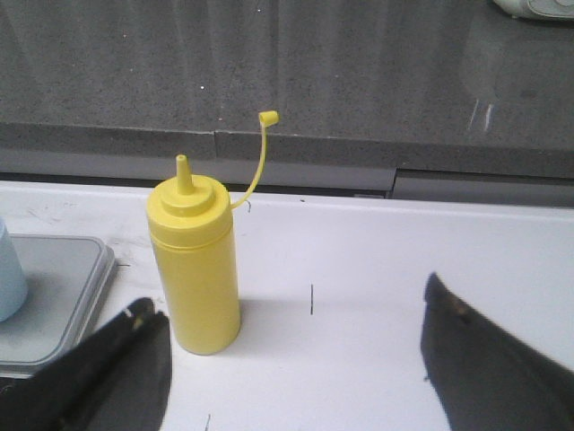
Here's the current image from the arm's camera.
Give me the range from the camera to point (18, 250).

444 millimeters

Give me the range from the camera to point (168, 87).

595 millimeters

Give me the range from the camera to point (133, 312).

101 millimeters

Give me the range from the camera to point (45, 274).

423 millimeters

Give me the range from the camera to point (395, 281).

477 millimeters

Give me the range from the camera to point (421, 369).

402 millimeters

